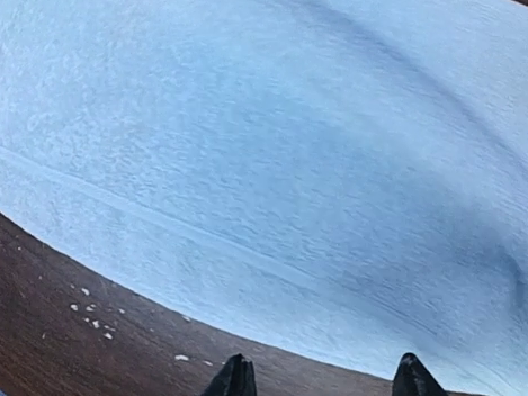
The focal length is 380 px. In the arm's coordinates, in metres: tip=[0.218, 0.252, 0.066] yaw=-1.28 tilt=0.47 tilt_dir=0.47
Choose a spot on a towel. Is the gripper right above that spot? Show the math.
Towel: at (288, 126)
Going straight down, the gripper lands at: (334, 311)
Offset right in the image ≈ -0.017 m
Offset up in the image ≈ 0.074 m
Image right, in the arm's axes = (cos(yaw), sin(yaw)) = (cos(-1.28), sin(-1.28)) = (0.287, -0.958)
Image up, in the arm's axes = (-sin(yaw), cos(yaw)) = (0.958, 0.287)
Move = offset right × image right + offset up × image up = -0.017 × (0.287, -0.958) + 0.074 × (0.958, 0.287) = (0.066, 0.038) m
Goal = tip + move = (0.218, 0.252) + (0.066, 0.038) = (0.284, 0.290) m
Distance to move = √(0.066² + 0.038²) = 0.076 m
Lined up (within 0.02 m)? 0.076 ≥ 0.02, so no
